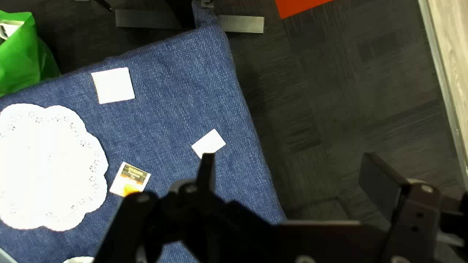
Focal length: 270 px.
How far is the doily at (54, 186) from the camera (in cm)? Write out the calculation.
True span ≈ 24.2 cm
Edge pixels: (54, 106), (54, 230)
Span in pixels = 230 − 106 = 124 px
Distance = focal length × true span ÷ span in pixels = 270 × 24.2 ÷ 124 = 52.7 cm
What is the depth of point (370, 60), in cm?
132.7
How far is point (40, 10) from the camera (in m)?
1.180
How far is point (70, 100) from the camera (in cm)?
49.1
